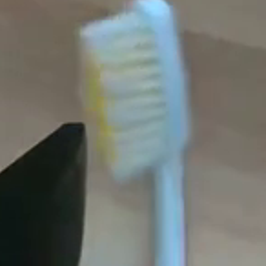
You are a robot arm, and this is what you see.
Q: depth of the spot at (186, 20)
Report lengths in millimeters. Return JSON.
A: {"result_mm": 105}
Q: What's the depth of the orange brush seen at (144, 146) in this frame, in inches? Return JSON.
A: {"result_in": 4.3}
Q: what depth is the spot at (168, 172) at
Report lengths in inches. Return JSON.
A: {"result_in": 4.8}
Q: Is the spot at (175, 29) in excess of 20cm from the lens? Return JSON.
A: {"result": false}
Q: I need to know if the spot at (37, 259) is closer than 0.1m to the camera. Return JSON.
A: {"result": true}
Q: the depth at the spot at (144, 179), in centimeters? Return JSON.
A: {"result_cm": 12.6}
